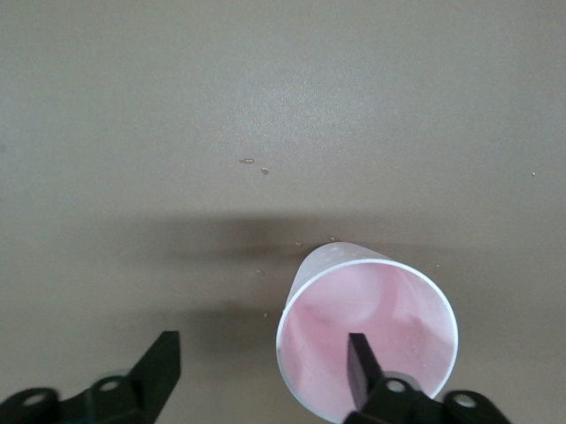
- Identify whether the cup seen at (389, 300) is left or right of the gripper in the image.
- right
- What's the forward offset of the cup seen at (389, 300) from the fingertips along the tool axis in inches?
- approx. 1.9 inches
